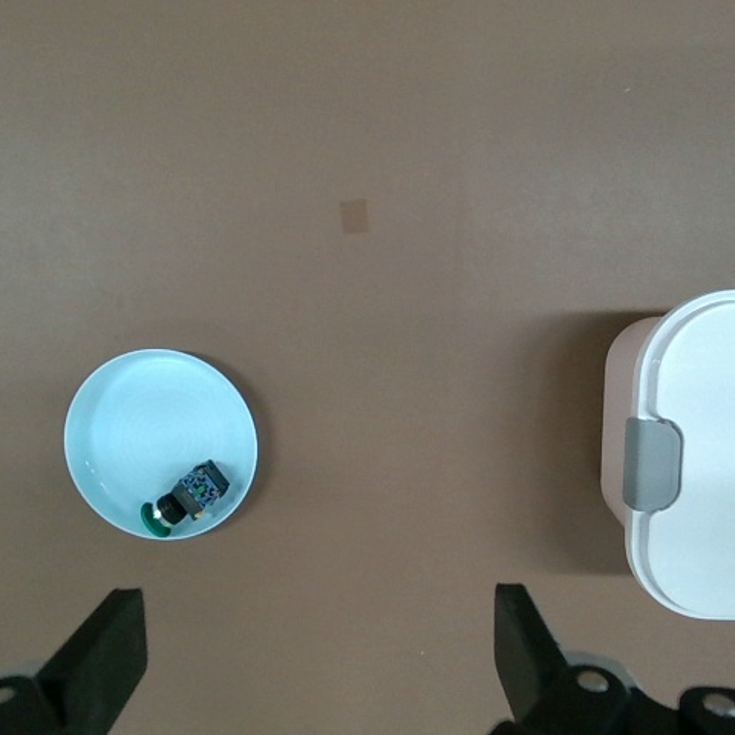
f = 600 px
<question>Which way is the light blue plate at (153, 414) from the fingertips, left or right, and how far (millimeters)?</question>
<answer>Roughly 189 mm to the left for the light blue plate at (153, 414).</answer>
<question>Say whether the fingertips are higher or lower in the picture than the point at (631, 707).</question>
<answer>In the picture, the fingertips appear higher than the point at (631, 707).</answer>
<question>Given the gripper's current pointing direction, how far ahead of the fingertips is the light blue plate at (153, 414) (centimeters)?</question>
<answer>Roughly 40.4 cm ahead of the tips.</answer>
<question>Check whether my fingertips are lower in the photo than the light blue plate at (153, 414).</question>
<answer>Yes.</answer>
